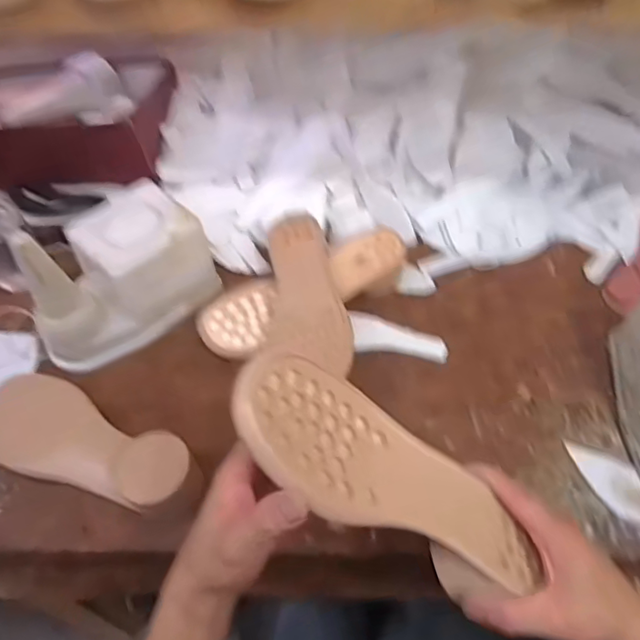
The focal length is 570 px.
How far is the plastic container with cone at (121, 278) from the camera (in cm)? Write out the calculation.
Opposite edges: (33, 318), (209, 247)
True span ≈ 20.4 cm
Span in the image = √((209 − 33)² + (318 − 247)²) = 190 px
Depth = focal length × true span ÷ span in the image = 570 × 20.4 ÷ 190 = 61.2 cm
